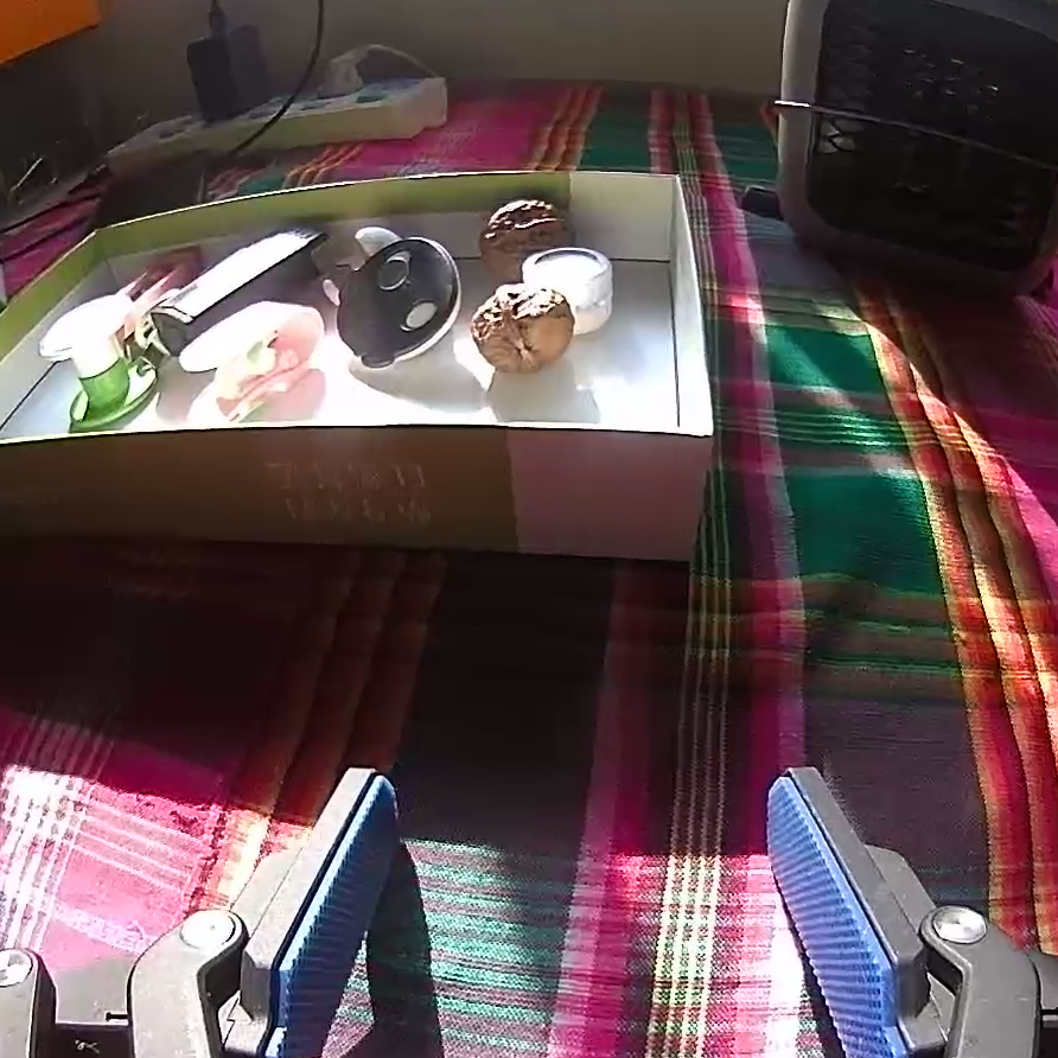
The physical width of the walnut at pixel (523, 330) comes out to 1.1 in.
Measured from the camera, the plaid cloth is 6.1 in away.
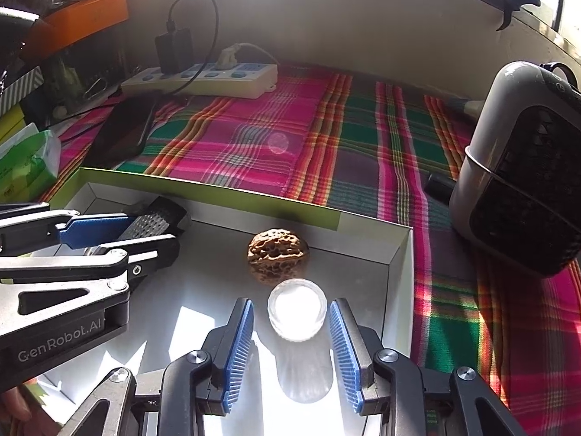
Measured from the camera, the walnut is 5.0 in away.
